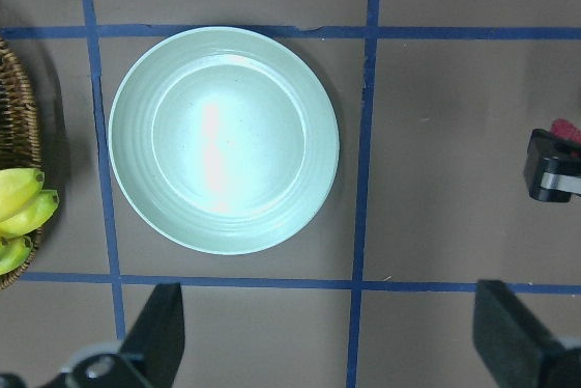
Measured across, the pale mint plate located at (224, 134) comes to 19.6 cm.
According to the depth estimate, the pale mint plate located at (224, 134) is 42.8 cm from the camera.
